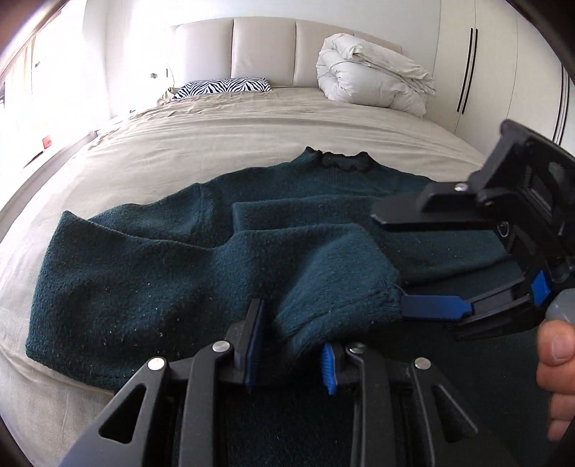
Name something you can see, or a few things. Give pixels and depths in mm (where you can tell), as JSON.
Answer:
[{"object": "cuff", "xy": [341, 298], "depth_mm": 96}, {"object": "zebra-print pillow", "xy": [223, 86], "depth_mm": 1041}, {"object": "dark teal knit sweater", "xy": [144, 273], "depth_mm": 125}, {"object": "beige bed", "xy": [216, 144], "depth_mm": 348}, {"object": "padded headboard", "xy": [266, 50]}, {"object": "rolled white duvet", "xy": [370, 79], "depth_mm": 835}]

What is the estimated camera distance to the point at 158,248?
134mm

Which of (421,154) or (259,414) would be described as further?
(421,154)

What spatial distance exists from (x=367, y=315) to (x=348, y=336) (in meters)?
0.012

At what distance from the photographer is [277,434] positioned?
0.262 feet

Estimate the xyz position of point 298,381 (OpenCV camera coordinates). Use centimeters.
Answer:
(0.5, 6.8, 9.9)

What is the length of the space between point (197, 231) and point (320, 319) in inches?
4.91

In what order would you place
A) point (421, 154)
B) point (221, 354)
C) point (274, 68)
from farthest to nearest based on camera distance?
point (274, 68) → point (421, 154) → point (221, 354)

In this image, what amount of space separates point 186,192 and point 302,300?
17.7cm

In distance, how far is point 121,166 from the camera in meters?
0.286

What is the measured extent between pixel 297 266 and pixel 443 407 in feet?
0.340

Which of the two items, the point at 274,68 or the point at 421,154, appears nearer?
the point at 421,154

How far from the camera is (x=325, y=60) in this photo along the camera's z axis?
0.987 metres

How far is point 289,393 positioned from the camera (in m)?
0.095

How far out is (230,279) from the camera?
0.410 feet

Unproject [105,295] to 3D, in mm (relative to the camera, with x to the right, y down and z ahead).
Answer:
(-120, 31, 106)

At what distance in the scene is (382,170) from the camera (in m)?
0.286

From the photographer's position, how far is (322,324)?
88 mm
